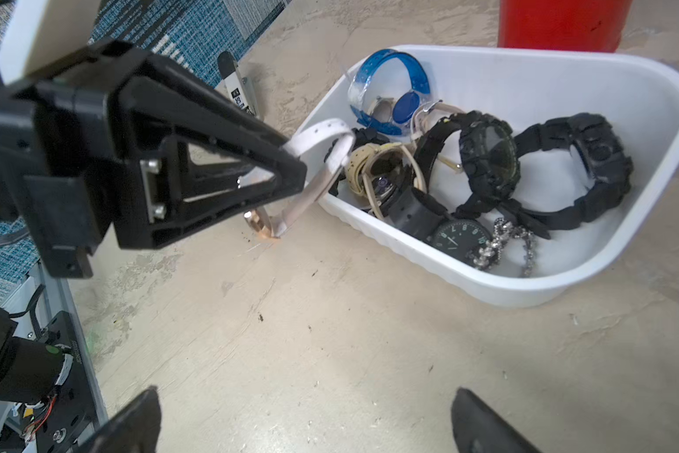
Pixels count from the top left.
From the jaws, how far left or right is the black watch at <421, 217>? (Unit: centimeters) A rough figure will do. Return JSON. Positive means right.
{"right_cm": 7}
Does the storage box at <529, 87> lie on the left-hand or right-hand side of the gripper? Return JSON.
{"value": "right"}
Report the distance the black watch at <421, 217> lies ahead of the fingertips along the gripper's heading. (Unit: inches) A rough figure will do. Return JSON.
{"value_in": 5}
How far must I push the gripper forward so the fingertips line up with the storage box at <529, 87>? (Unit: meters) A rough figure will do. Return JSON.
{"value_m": 0.19}
